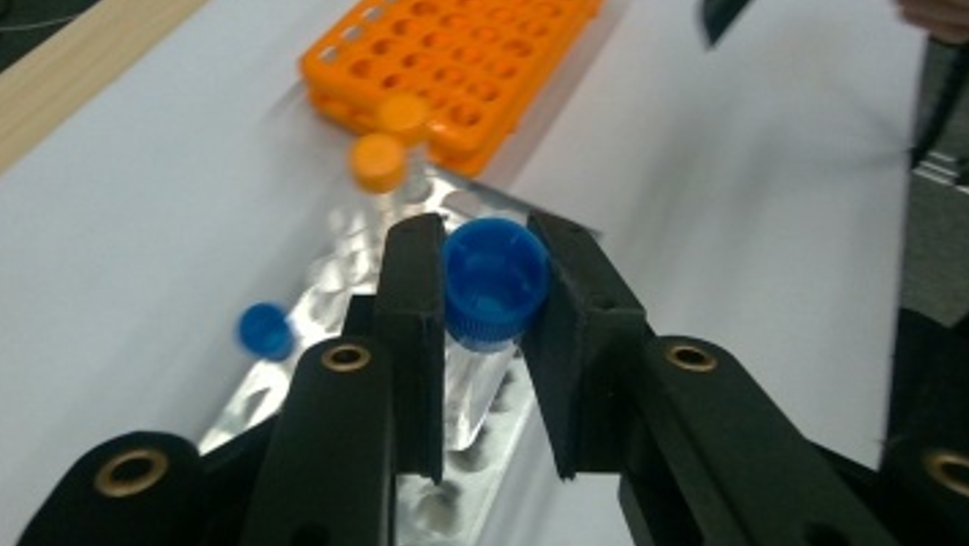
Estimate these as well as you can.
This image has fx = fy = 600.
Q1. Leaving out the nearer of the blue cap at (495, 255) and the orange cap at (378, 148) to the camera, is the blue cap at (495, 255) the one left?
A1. no

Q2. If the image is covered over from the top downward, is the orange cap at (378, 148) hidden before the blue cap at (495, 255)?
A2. yes

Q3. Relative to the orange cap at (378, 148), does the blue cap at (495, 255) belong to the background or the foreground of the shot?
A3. the foreground

